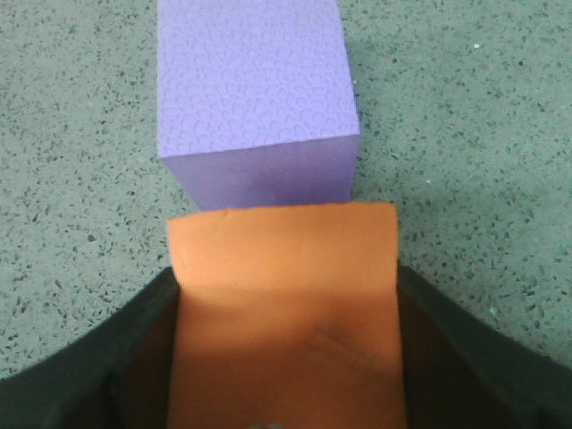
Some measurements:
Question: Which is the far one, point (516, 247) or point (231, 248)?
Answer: point (516, 247)

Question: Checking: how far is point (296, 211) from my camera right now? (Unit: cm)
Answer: around 10.4 centimeters

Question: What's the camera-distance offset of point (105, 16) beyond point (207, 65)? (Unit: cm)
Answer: around 9.0 centimeters

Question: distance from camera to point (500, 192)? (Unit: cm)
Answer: around 17.8 centimeters

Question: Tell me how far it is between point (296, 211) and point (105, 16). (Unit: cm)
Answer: around 18.6 centimeters

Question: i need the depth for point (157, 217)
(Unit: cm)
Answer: around 18.6 centimeters

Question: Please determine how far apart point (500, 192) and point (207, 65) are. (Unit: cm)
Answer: around 12.4 centimeters

